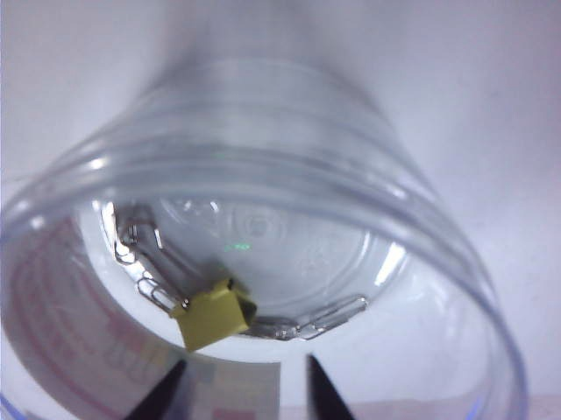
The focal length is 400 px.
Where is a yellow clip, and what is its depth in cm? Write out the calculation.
Position in the image: (221, 312)
Edges: (182, 331), (247, 298)
Apparent size = sqrt((247 - 182)**2 + (331 - 298)**2) = 73 px
True size ~ 2.5 cm
Distance from the camera = focal length * true size / apparent size = 400 * 2.5 / 73 = 13.7 cm
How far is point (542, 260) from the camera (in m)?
0.128
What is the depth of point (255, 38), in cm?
9.7
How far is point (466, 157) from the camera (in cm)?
11.1
